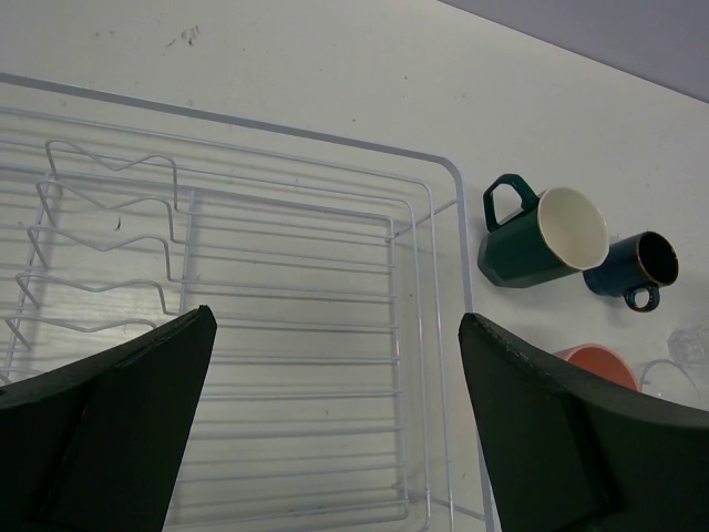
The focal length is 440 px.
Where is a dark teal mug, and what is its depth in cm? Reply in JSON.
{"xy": [547, 249], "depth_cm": 38.2}
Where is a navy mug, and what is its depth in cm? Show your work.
Location: (640, 263)
Edges: (613, 296), (668, 243)
Size in the image = sqrt((668 - 613)^2 + (296 - 243)^2) = 76 px
True size ≈ 8.4 cm
Depth = focal length * true size / size in the image = 440 * 8.4 / 76 = 48.6 cm
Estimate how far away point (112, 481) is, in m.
0.088
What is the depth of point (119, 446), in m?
0.091
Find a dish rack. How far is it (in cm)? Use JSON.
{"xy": [139, 221], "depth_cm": 37.4}
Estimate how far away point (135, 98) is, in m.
0.394
